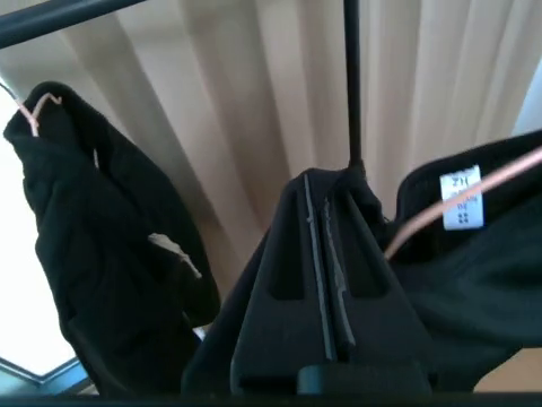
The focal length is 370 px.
1. Depth comparison between point x=414, y=20 and point x=509, y=120: which is farther?
point x=509, y=120
2. is the camera less than 2 m away from point x=517, y=95
yes
3. Is point x=302, y=92 farther from the camera than point x=369, y=122, or is it the other way around?
point x=369, y=122
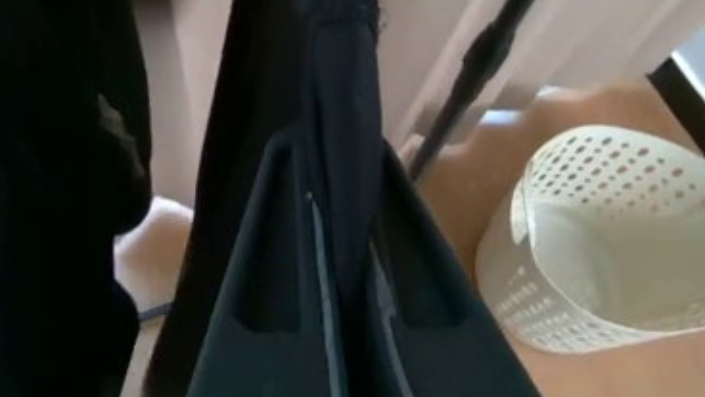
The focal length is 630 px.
4. Depth comparison between point x=16, y=56 and point x=652, y=41: which is farther?
point x=652, y=41
5. is the camera less than 1 m away from point x=562, y=200
no
6. Is point x=642, y=351 farther from the camera than point x=169, y=165, or is it the other way around?
point x=642, y=351
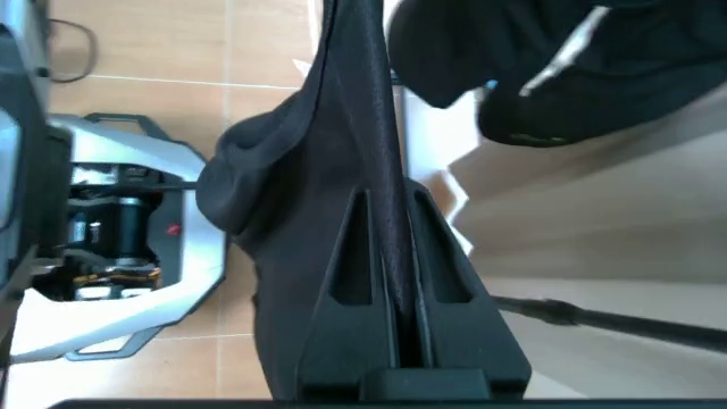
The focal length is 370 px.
7. Depth comparison between point x=202, y=278 and point x=661, y=226: which is farther?
point x=202, y=278
8. is the camera less than 0.7 m away from point x=293, y=35
no
9. Is point x=656, y=68 farther from the camera than point x=31, y=134, or is it the other way around?
point x=656, y=68
